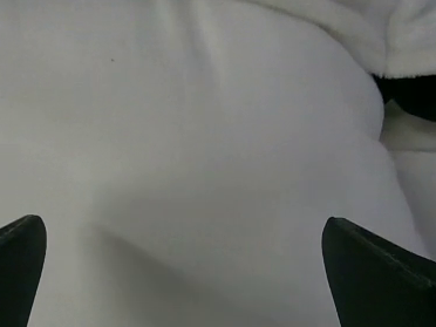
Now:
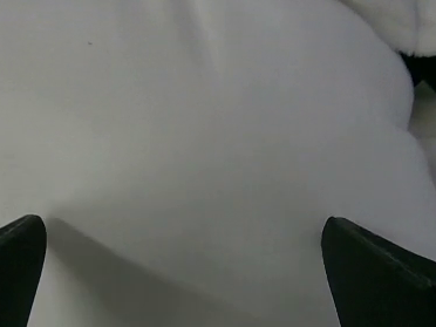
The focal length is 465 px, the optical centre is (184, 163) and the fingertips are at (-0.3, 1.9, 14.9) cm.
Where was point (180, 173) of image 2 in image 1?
[187, 175]
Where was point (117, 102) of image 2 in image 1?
[132, 112]
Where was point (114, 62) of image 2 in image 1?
[129, 77]
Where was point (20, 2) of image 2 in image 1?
[45, 23]
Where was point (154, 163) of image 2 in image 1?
[164, 166]
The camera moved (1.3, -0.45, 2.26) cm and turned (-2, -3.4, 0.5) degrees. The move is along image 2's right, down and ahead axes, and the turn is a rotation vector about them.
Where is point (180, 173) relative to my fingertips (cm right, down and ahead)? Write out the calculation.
Match in image 1: (187, 175)
Lens distortion: small
Without the rotation = (187, 175) rotated by (2, 3.4, -0.5) degrees = (215, 159)
Disparity in x = 215 − 180 = 35 px
Pixels from centre = 215 − 184 = 31 px
Depth = (focal length × move right − pixels from centre × move ahead) ÷ disparity = (465 × 1.3 − 31 × 2.26) ÷ 35 = (604.5 − 70.06) ÷ 35 = 534.44 ÷ 35 = 15.3 cm
Right of the camera = (x − centre x) × depth ÷ focal length = (180 − 184) × 15.3 ÷ 465 = -0.1 cm
Down from the camera = (y − centre y) × depth ÷ focal length = (173 − 163) × 15.3 ÷ 465 = 0.3 cm
From the fingertips = (right, down, depth) − fingertips = (-0.1, 0.3, 15.3) − (-0.3, 1.9, 14.9) = (0.2, -1.6, 0.4) cm
Would the fingertips close on that exact spot? maybe
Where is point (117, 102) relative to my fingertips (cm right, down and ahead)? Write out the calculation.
Match in image 1: (132, 112)
Lens distortion: small
Without the rotation = (132, 112) rotated by (2, 3.4, -0.5) degrees = (159, 96)
Disparity in x = 159 − 117 = 42 px
Pixels from centre = 159 − 184 = -25 px
Depth = (focal length × move right − pixels from centre × move ahead) ÷ disparity = (465 × 1.3 − (-25) × 2.26) ÷ 42 = (604.5 − (-56.5)) ÷ 42 = 661 ÷ 42 = 15.7 cm
Right of the camera = (x − centre x) × depth ÷ focal length = (117 − 184) × 15.7 ÷ 465 = -2.3 cm
Down from the camera = (y − centre y) × depth ÷ focal length = (102 − 163) × 15.7 ÷ 465 = -2.1 cm
From the fingertips = (right, down, depth) − fingertips = (-2.3, -2.1, 15.7) − (-0.3, 1.9, 14.9) = (-2.0, -4.0, 0.8) cm
Would the fingertips close on that exact spot? no
